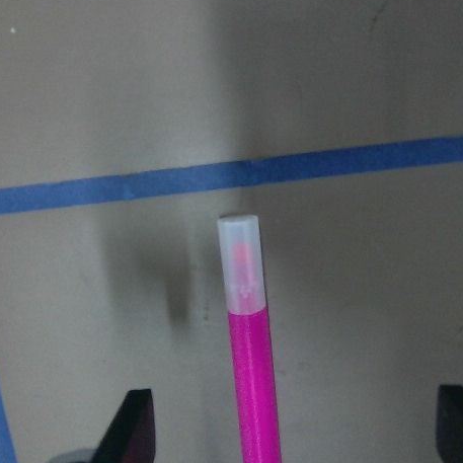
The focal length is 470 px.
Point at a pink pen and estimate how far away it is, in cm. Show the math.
Pixel: (238, 230)
Edge pixels: (231, 346), (270, 342)
Size in pixels = √((270 − 231)² + (346 − 342)²) = 39 px
Physical size ≈ 1.5 cm
Distance from the camera = focal length × physical size / size in pixels = 470 × 1.5 / 39 = 18.1 cm
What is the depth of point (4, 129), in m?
0.176
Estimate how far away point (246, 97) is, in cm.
17.4
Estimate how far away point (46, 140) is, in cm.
17.7
